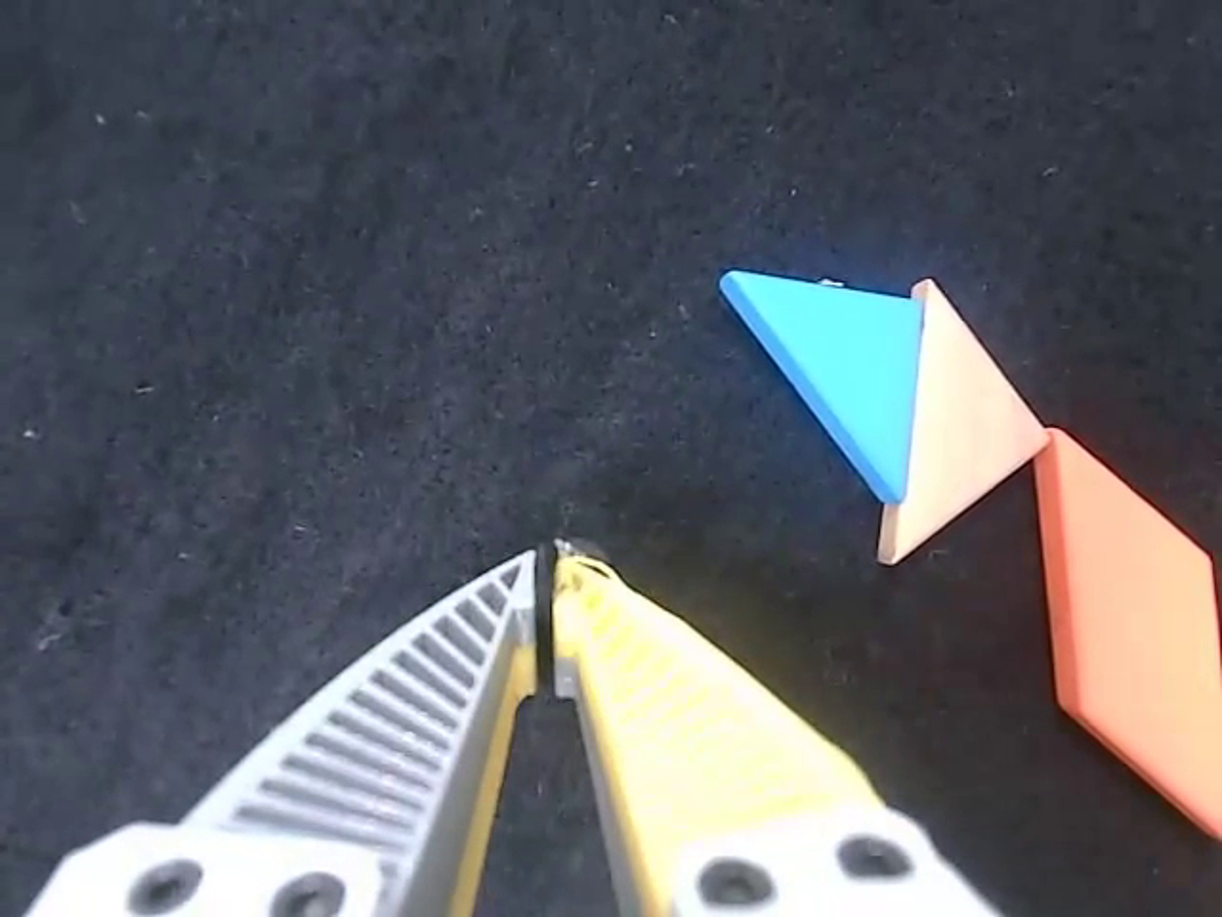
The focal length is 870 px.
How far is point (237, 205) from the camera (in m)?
0.15
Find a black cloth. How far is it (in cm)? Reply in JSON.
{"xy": [367, 319], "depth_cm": 15.3}
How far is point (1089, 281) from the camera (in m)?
0.16
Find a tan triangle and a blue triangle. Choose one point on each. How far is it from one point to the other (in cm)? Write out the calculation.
Tan triangle: pixel (978, 430), depth: about 14.8 cm
Blue triangle: pixel (846, 344), depth: about 14.8 cm
Difference in the image plane: about 2.7 cm
Depth difference = 14.8 - 14.8 = 0.0 cm
Total distance = sqrt(difference in the image plane^2 + depth difference^2) = sqrt(2.7^2 + 0.0^2) = 2.7 cm
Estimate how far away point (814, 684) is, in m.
0.15
